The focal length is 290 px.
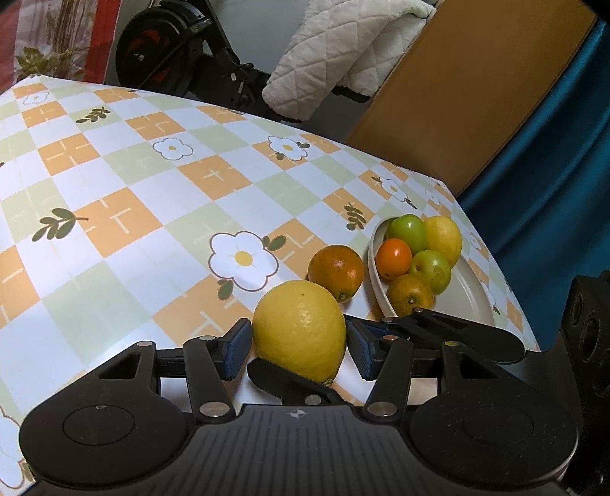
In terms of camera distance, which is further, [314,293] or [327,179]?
[327,179]

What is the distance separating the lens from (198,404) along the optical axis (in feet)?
0.20

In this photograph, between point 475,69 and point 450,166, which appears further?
point 450,166

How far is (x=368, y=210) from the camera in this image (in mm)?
347

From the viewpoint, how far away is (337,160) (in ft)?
1.31

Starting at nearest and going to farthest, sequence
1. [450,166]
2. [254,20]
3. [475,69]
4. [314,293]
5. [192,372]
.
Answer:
1. [192,372]
2. [314,293]
3. [475,69]
4. [450,166]
5. [254,20]

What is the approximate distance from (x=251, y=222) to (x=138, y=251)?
0.10 m

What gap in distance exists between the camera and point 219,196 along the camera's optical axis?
0.25 meters

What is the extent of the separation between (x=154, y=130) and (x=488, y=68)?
2.097ft

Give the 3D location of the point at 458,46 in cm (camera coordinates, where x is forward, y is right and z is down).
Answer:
(40.0, 33.3, -44.1)

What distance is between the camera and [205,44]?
82.5 cm

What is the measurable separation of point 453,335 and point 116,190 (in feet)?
0.89

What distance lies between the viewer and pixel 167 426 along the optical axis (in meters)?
0.05

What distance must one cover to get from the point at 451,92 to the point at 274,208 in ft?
1.70

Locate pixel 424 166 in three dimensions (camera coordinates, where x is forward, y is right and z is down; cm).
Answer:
(62.0, 30.4, -22.1)

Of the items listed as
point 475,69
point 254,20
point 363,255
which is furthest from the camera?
point 254,20

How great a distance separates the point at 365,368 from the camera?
0.352 ft

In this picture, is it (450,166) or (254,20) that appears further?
(254,20)

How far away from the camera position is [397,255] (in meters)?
0.25

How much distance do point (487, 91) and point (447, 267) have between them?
19.54 inches

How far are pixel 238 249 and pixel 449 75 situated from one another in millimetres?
580

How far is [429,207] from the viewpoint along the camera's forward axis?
0.45 meters

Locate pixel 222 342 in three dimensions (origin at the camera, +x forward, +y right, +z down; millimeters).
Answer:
(110, -31, 34)
